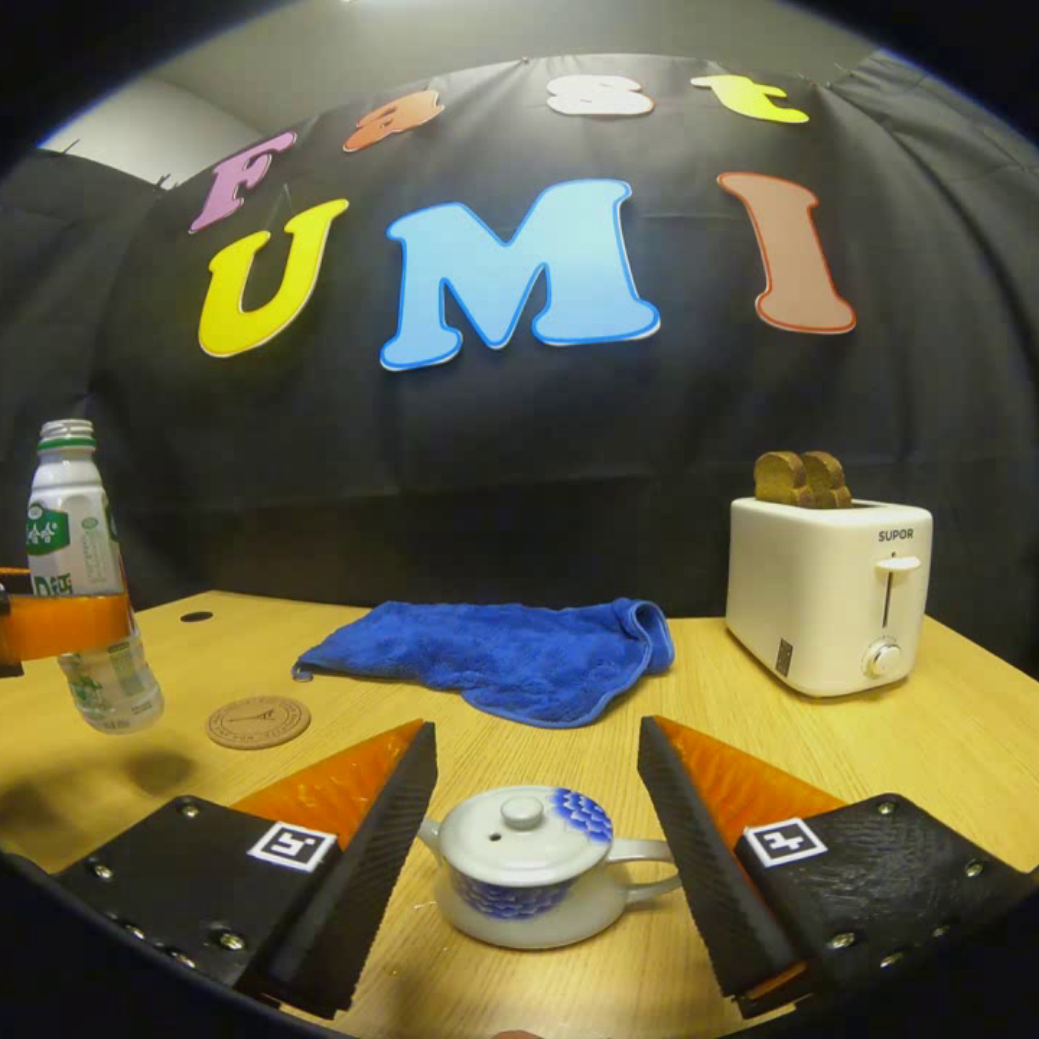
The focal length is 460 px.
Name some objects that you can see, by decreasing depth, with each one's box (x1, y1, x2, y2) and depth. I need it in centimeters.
- yellow letter U: [199, 199, 349, 358]; 55.8 cm
- blue letter M: [381, 179, 659, 371]; 47.1 cm
- brown letter I: [717, 172, 856, 335]; 45.3 cm
- blue towel: [293, 599, 674, 729]; 37.1 cm
- round wooden coaster: [206, 696, 310, 749]; 29.0 cm
- white toaster: [726, 498, 932, 697]; 26.2 cm

